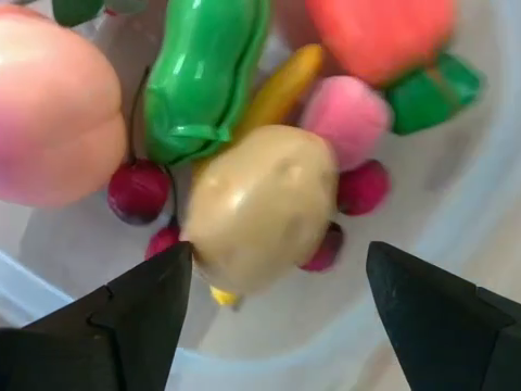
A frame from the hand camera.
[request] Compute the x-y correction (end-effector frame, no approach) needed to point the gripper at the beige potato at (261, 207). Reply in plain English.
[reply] The in-plane displacement between the gripper axis and the beige potato at (261, 207) amounts to 0.009 m to the left and 0.019 m up.
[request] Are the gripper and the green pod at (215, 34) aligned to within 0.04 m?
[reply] No
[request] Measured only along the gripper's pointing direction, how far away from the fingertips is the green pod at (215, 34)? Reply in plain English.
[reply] The approach depth from the fingertips to the green pod at (215, 34) is about 0.011 m.
